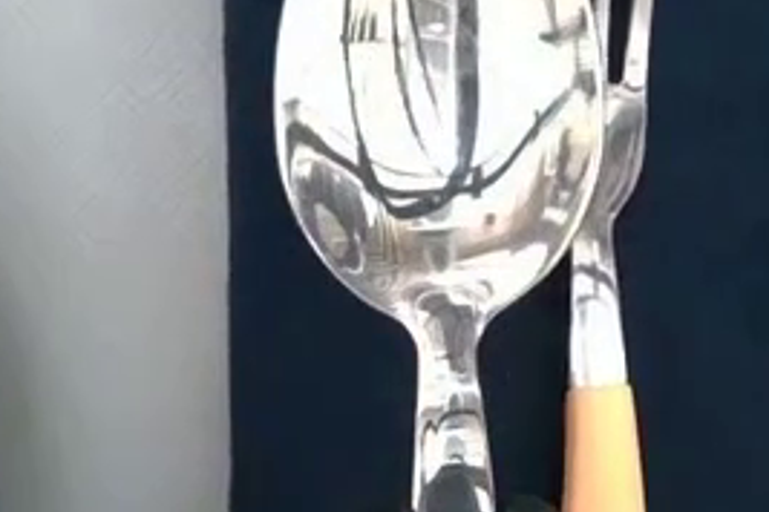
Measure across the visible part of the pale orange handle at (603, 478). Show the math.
Actual size ~ 1.2 cm
Edge pixels: (565, 482), (640, 475)
Size in the image = sqrt((640 - 565)**2 + (482 - 475)**2) = 75 px
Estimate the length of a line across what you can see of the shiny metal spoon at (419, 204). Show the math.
Actual size ~ 3.5 cm
Edge pixels: (292, 204), (586, 204)
Size in the image = 586 - 292 = 294 px
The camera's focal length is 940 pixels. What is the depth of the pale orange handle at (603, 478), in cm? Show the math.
Distance from the camera = focal length * actual size / size in the image = 940 * 1.2 / 75 = 15.0 cm
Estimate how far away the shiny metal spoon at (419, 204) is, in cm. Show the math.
Distance from the camera = focal length * actual size / size in the image = 940 * 3.5 / 294 = 11.2 cm
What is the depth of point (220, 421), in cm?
15.9
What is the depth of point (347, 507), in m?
0.155
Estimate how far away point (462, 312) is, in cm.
11.0
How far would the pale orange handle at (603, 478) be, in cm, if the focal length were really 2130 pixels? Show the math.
Distance from the camera = focal length * actual size / size in the image = 2130 * 1.2 / 75 = 34.1 cm
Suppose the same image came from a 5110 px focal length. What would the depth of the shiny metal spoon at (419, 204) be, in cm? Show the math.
Distance from the camera = focal length * actual size / size in the image = 5110 * 3.5 / 294 = 60.8 cm
